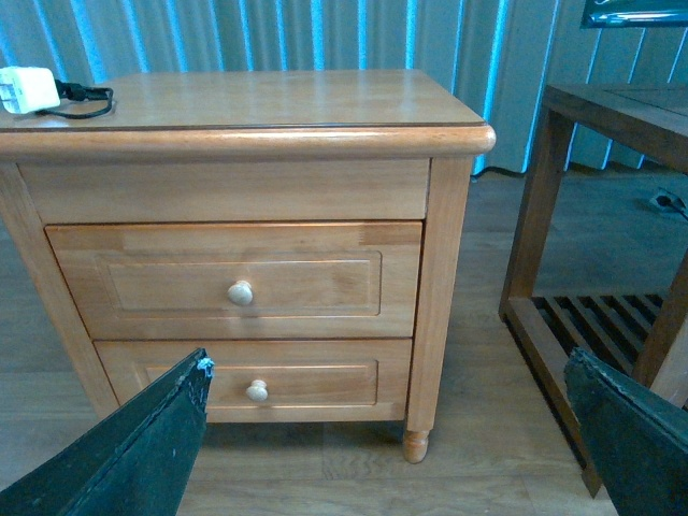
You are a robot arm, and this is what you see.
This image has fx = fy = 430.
[request] What's the distance from my viewpoint to the point at x=662, y=474?
[reply] Approximately 7.0 centimetres.
[request] Based on this photo, what's the distance between the point at x=662, y=414 and the point at x=233, y=192?
[reply] Approximately 36.8 centimetres.
[request] What is the direct line distance between the point at x=230, y=330 and the point at x=662, y=474?
[reply] Approximately 45.2 centimetres.
[request] How far apart, point to point, are the point at x=356, y=438 and the point at x=161, y=42?
[reply] Approximately 132.3 centimetres.
